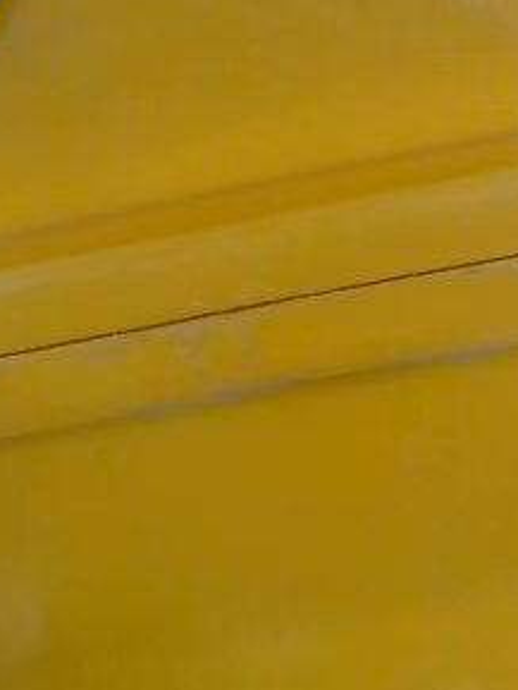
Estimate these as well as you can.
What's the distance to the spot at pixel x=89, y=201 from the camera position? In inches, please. 9.3 in
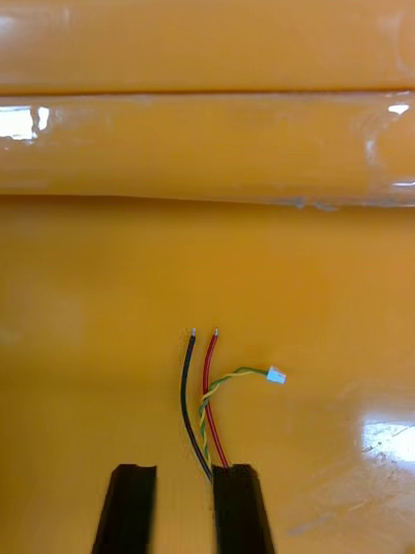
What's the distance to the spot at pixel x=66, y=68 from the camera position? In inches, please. 2.4 in
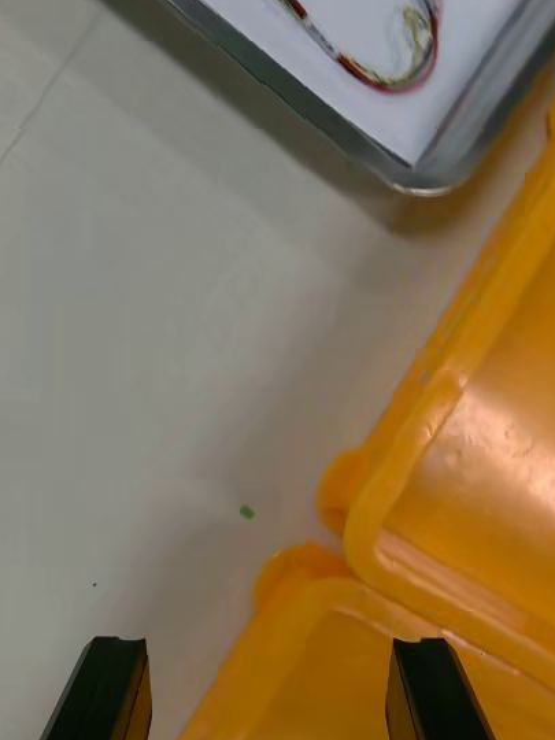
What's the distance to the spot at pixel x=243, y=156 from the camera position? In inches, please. 10.8 in
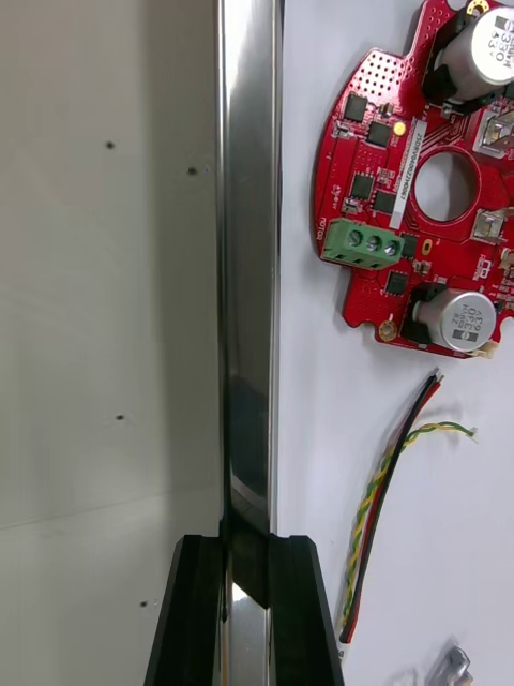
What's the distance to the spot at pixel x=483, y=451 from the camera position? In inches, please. 6.3 in
